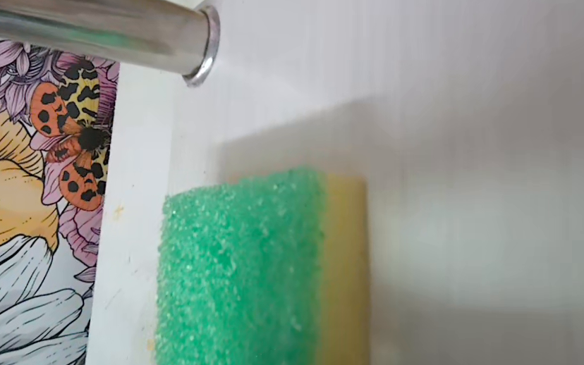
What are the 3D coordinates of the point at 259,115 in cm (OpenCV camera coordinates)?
(-1.1, -2.0, 15.2)

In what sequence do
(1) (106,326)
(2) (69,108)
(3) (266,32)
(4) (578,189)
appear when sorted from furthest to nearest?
(2) (69,108) > (1) (106,326) > (3) (266,32) > (4) (578,189)

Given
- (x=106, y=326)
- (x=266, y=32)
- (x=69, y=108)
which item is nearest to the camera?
(x=266, y=32)

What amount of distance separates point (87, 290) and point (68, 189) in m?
0.105

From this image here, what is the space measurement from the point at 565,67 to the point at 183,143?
14.5 centimetres

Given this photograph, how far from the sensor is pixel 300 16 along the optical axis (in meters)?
0.140

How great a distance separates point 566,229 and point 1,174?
1.633ft

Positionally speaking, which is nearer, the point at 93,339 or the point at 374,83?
the point at 374,83

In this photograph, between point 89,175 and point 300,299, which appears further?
point 89,175

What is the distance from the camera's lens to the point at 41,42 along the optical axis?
15.5cm

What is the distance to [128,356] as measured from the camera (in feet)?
1.221

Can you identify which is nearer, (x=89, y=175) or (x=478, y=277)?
(x=478, y=277)

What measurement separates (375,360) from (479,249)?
32 millimetres

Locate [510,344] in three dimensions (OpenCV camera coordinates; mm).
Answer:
(35, 25, 85)

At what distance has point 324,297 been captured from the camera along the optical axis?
98mm

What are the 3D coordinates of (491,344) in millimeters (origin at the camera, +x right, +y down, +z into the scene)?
(33, 25, 87)

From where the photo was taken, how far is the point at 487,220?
0.090m

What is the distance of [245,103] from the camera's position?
0.159 m

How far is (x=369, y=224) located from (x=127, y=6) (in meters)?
0.116

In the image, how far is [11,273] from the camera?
0.455m

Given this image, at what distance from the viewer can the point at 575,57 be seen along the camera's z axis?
0.267 ft

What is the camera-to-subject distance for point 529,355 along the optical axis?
0.082m

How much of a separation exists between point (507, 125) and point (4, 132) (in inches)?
19.29
